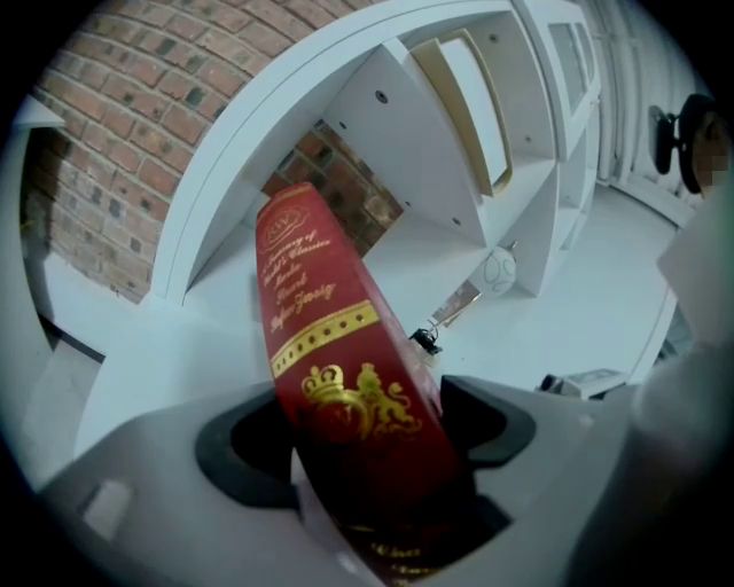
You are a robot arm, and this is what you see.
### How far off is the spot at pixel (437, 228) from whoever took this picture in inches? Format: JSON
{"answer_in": 12}

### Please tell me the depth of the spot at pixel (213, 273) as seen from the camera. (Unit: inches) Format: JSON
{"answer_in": 5}

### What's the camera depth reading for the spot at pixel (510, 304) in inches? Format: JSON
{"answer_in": 28}

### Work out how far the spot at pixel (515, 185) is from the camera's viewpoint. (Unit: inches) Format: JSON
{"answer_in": 8}

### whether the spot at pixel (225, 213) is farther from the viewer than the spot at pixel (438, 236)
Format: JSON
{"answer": false}

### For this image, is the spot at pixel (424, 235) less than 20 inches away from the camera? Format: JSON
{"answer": true}

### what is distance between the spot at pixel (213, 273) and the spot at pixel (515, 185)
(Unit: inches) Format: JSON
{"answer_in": 17}

